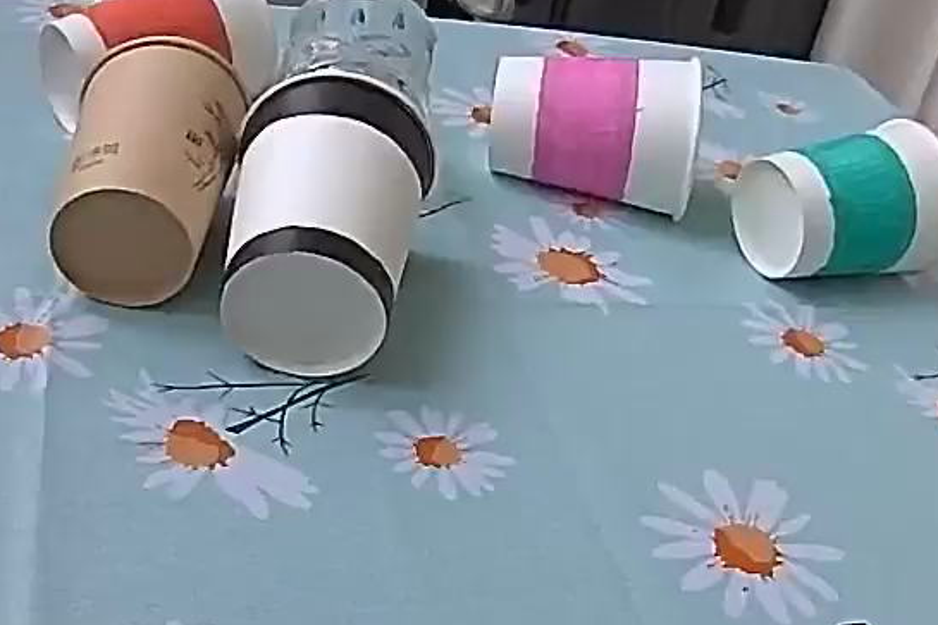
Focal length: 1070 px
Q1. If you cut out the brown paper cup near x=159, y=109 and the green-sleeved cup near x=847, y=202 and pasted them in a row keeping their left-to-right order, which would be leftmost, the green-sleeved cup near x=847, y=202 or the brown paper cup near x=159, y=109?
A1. the brown paper cup

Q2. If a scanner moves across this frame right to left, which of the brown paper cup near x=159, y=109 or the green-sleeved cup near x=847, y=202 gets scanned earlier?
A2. the green-sleeved cup

